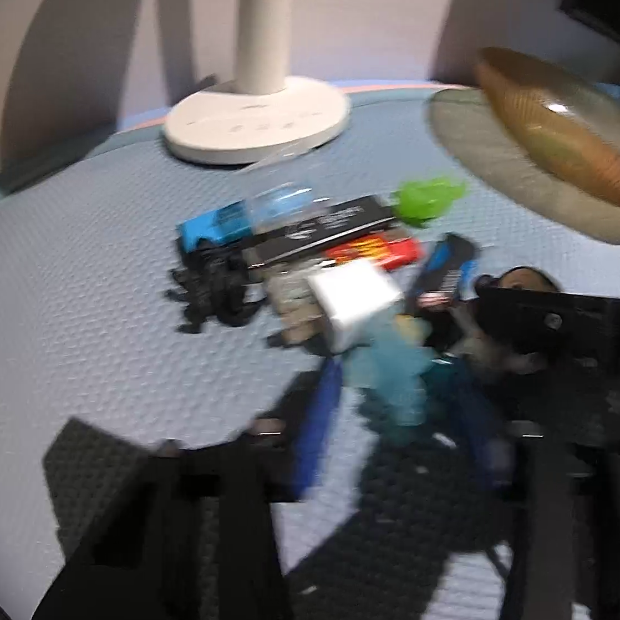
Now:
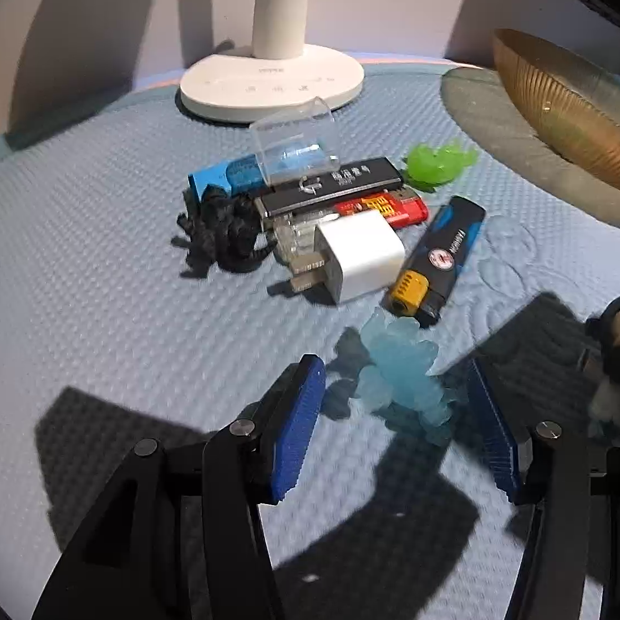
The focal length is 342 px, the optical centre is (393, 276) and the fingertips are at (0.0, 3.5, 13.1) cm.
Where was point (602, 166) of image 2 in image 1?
[593, 182]
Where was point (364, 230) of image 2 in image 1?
[357, 281]
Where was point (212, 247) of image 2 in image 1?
[207, 303]
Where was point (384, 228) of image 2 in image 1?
[377, 275]
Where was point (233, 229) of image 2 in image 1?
[227, 284]
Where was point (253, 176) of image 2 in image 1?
[243, 224]
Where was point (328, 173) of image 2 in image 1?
[318, 217]
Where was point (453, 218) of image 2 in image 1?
[448, 258]
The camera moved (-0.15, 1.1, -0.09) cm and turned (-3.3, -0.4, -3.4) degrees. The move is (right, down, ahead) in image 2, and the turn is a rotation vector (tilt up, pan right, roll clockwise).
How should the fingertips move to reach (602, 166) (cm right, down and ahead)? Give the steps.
Same point in image 1: (593, 182)
Lens distortion: too large to triangulate
Depth ≈ 21.8 cm
Right of the camera ≈ 16.1 cm
Down from the camera ≈ -8.5 cm
From the fingertips = (right, down, depth) - fingertips = (16.1, -8.5, 21.8) - (0.0, 3.5, 13.1) = (16.1, -12.0, 8.7) cm
Is that point where the fingertips would close? no
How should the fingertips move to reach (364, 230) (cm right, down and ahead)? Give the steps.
Same point in image 1: (357, 281)
Lens distortion: small
Corrected for the turn = (357, 281) rotated by (3.3, 0.4, 3.4) degrees = (360, 259)
Disparity in y = 259 - 230 = 29 px
Pixels from centre = 259 - 276 = -17 px
Depth = (focal length * move down - pixels from centre * move ahead) / disparity = (342 * 1.1 - (-17) * (-0.09)) / 29 = (376.2 - 1.53) / 29 = 374.67 / 29 = 12.9 cm
Right of the camera = (x - centre x) * depth / focal length = (364 - 393) * 12.9 / 342 = -1.1 cm
Down from the camera = (y - centre y) * depth / focal length = (230 - 276) * 12.9 / 342 = -1.7 cm
From the fingertips = (right, down, depth) - fingertips = (-1.1, -1.7, 12.9) - (0.0, 3.5, 13.1) = (-1.1, -5.2, -0.2) cm
Is that point where the fingertips would close? no
